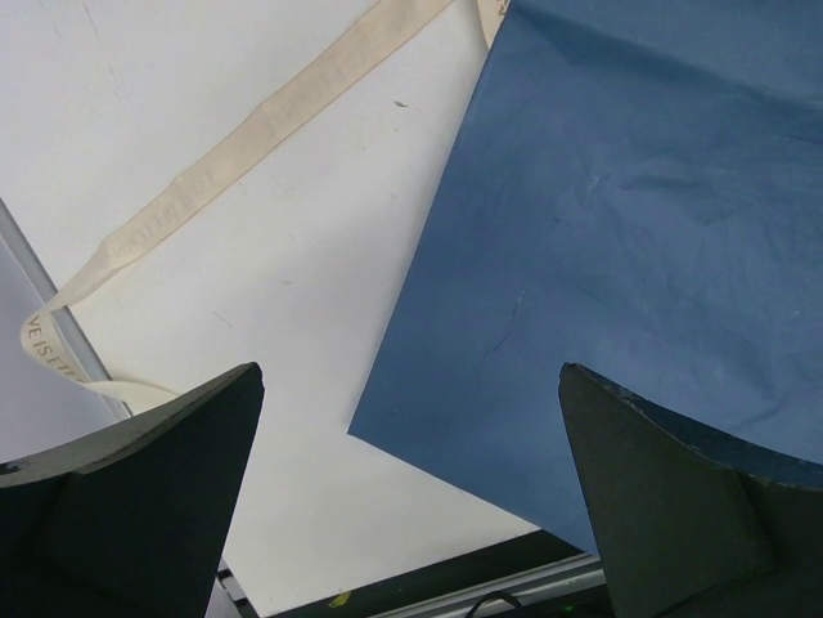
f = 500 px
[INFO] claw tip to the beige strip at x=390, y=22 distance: 21 centimeters
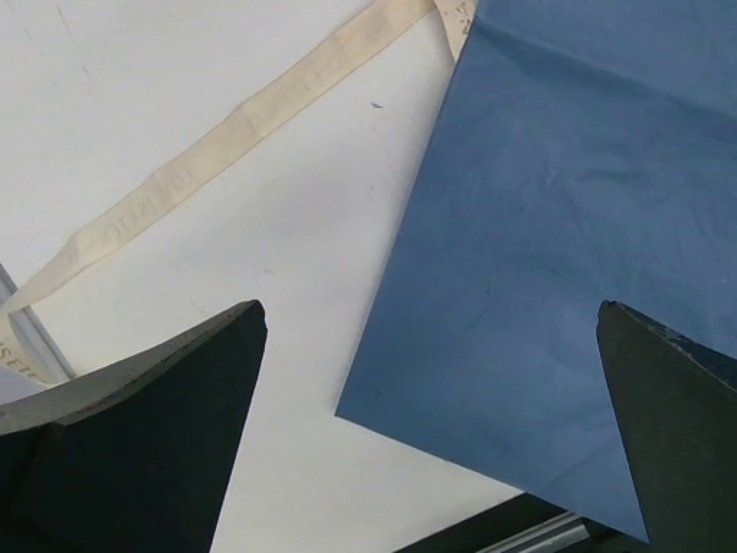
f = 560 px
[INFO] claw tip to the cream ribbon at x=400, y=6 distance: 24 centimeters
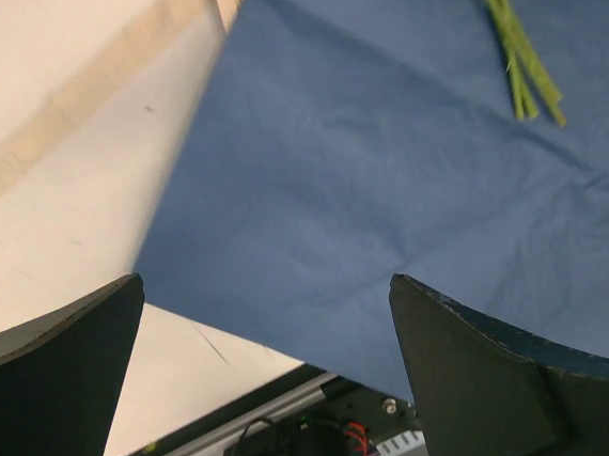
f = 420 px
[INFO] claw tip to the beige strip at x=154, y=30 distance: 23 centimeters
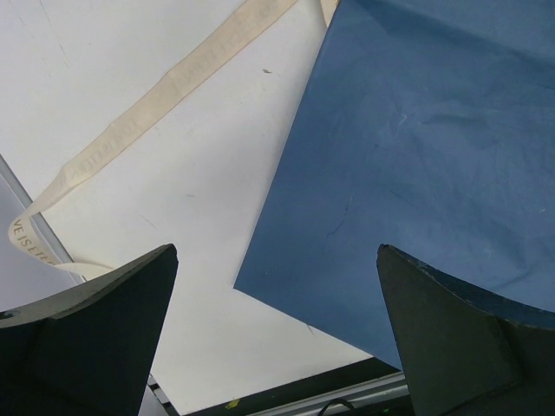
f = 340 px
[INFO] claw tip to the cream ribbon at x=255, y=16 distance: 20 centimeters
